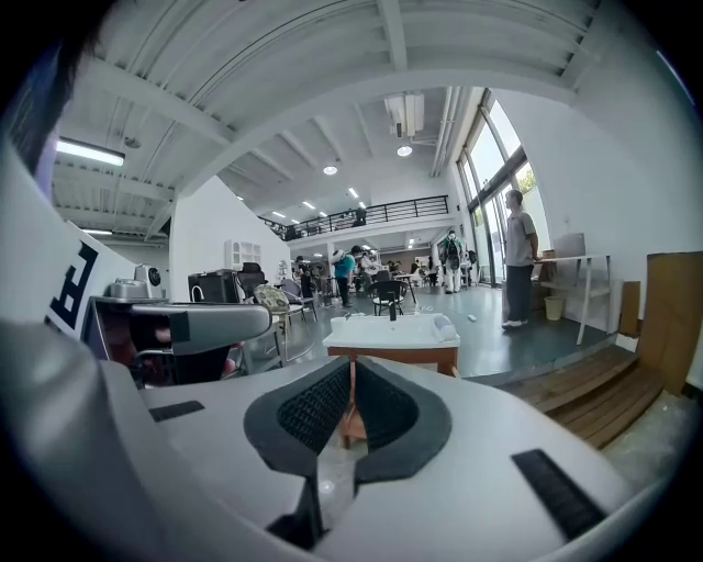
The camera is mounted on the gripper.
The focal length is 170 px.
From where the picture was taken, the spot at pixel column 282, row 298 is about 57.6 inches away.
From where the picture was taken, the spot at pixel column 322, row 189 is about 263.7 inches away.
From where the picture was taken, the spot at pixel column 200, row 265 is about 107.9 inches away.
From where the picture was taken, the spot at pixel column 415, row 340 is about 26.0 inches away.
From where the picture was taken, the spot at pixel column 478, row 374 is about 36.2 inches away.
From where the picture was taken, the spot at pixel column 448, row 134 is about 140.0 inches away.
